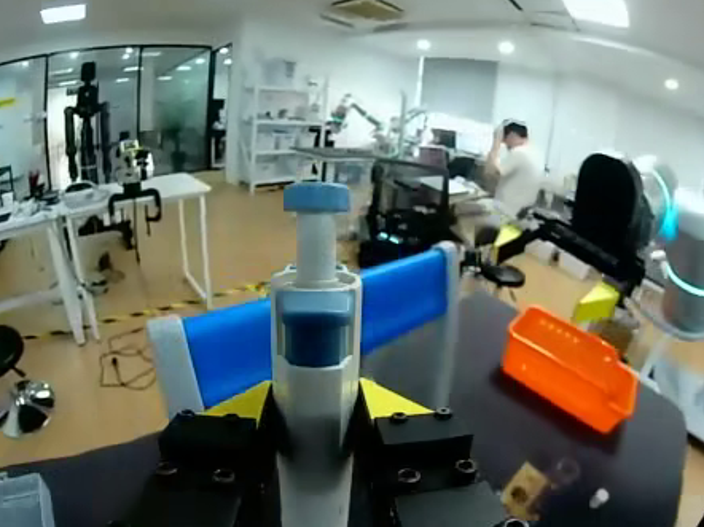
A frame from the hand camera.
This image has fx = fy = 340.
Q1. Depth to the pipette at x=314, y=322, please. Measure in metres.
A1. 0.090 meters

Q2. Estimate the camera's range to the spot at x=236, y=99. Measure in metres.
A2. 4.150 meters

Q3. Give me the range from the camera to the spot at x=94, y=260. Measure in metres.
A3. 2.137 meters

